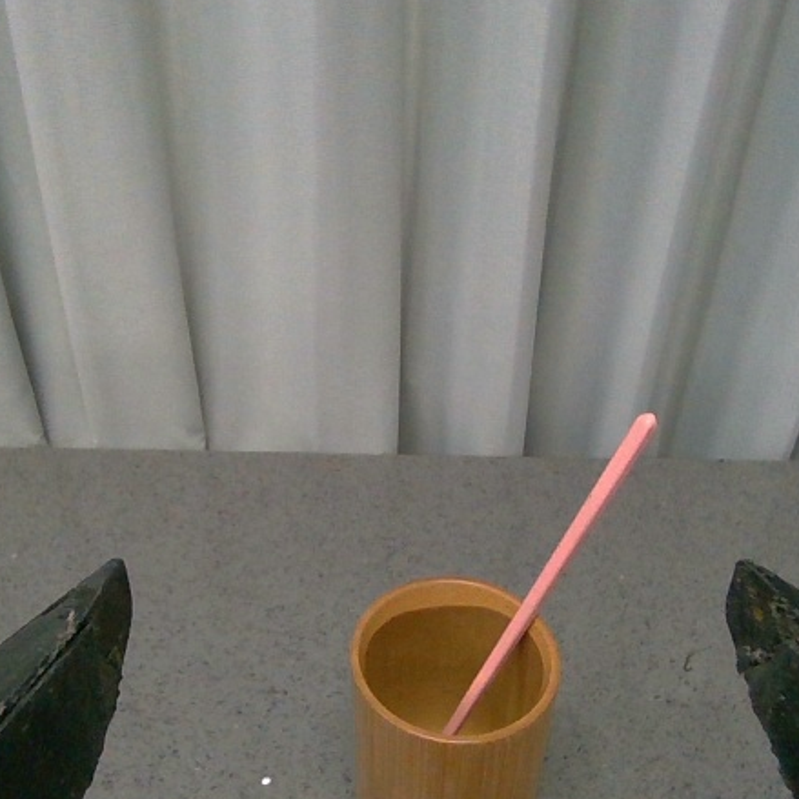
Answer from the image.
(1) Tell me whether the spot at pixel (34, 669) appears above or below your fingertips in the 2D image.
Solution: Below.
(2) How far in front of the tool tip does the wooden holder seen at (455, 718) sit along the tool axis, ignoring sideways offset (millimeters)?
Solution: About 129 mm.
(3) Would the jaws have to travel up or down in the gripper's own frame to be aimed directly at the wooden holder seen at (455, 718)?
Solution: Down.
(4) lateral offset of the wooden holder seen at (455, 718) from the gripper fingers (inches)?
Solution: 1.4 in right.
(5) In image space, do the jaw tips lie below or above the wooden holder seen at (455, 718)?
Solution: Above.
